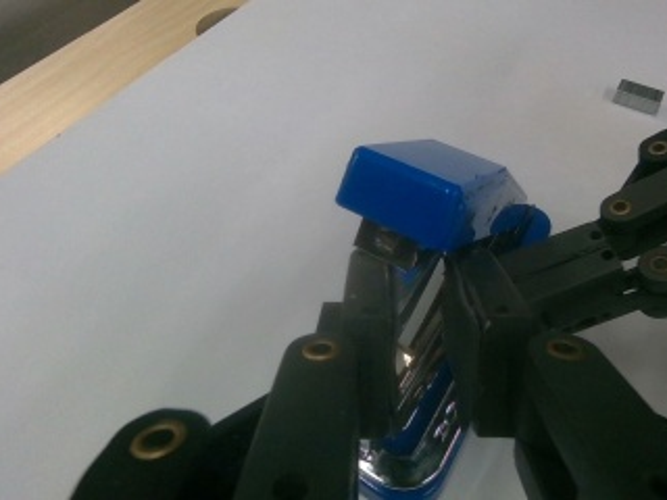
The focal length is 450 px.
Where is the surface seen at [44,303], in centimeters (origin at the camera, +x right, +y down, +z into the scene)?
(-11.9, 2.2, 19.7)

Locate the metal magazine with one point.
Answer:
(411, 338)

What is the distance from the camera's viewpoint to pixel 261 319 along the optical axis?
18.6 centimetres

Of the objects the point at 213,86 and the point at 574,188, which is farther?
the point at 213,86

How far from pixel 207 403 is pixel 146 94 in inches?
7.32

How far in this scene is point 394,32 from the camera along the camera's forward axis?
29.2 cm

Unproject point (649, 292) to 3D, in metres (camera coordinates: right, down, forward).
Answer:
(0.078, 0.011, 0.105)

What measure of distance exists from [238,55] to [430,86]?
0.12 metres

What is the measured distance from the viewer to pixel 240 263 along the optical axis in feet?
0.66

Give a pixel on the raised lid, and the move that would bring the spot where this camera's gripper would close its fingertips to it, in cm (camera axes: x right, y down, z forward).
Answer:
[422,192], offset (-0.3, -1.8, -3.0)

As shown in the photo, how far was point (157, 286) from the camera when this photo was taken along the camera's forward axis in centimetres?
19.8

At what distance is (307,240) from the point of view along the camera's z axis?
0.676 ft

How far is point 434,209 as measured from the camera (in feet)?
0.27

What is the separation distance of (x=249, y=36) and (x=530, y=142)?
0.621ft

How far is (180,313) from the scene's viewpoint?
191mm

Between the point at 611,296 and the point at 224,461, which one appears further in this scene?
the point at 611,296

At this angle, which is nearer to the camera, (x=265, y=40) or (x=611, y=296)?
(x=611, y=296)

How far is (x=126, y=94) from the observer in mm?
270

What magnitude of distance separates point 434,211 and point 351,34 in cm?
24.9
